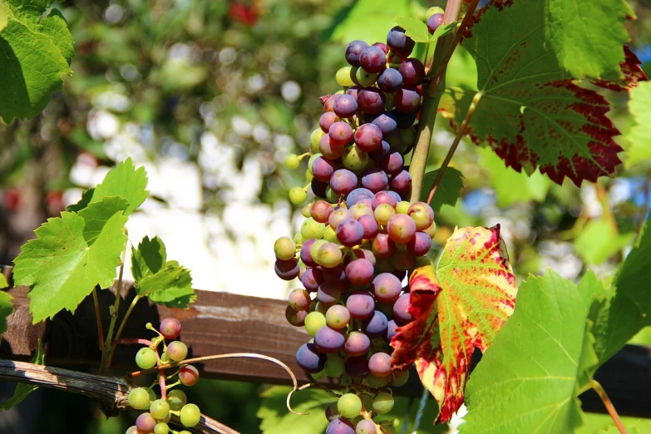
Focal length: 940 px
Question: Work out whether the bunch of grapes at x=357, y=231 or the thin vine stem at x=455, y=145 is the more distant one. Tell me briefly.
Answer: The thin vine stem, I'd say.

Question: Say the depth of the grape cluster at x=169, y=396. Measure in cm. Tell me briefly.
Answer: Estimated at 48.4 centimetres.

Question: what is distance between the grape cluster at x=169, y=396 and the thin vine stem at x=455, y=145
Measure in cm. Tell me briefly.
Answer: They're about 20.4 centimetres apart.

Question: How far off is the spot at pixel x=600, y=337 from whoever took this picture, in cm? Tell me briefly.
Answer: Its depth is about 43.9 centimetres.

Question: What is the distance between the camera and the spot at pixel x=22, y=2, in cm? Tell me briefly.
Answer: Estimated at 47.9 centimetres.

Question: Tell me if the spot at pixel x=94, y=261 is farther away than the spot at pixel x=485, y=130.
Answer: no

